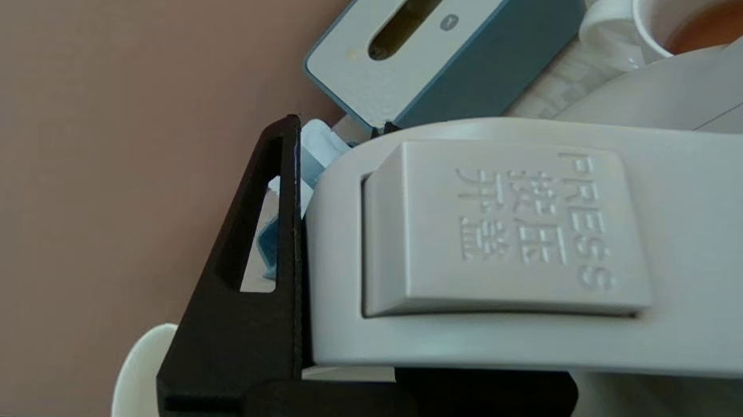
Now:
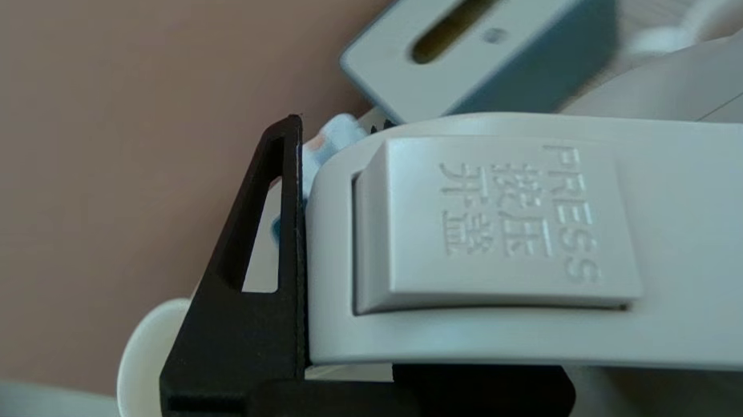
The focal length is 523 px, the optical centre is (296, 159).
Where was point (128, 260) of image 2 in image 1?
[126, 287]
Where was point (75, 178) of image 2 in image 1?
[58, 212]
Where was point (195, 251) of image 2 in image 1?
[192, 272]
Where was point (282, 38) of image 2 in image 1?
[244, 50]
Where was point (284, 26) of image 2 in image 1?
[244, 37]
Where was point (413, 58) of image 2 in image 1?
[373, 54]
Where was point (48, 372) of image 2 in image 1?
[65, 406]
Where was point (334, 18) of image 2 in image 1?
[294, 24]
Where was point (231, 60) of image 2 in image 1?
[195, 78]
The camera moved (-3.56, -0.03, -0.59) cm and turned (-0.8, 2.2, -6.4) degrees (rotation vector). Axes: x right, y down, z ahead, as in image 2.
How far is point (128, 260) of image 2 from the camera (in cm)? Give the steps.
Same point in image 1: (126, 287)
Lens distortion: small
Without the rotation = (126, 287) rotated by (0.8, -2.2, 6.4) degrees = (91, 260)
Parallax in x = 91 - 128 = -37 px
Pixels from centre = 91 - 296 = -205 px
Depth = (focal length × move right - pixels from centre × move ahead) / parallax = (523 × (-3.56) - (-205) × (-0.59)) / (-37) = (-1861.88 - 120.95) / (-37) = -1982.83 / (-37) = 53.6 cm
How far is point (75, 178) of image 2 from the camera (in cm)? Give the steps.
Same point in image 1: (58, 212)
Lens distortion: small
Without the rotation = (58, 212) rotated by (0.8, -2.2, 6.4) degrees = (29, 177)
Parallax in x = 29 - 75 = -46 px
Pixels from centre = 29 - 296 = -267 px
Depth = (focal length × move right - pixels from centre × move ahead) / parallax = (523 × (-3.56) - (-267) × (-0.59)) / (-46) = (-1861.88 - 157.53) / (-46) = -2019.41 / (-46) = 43.9 cm
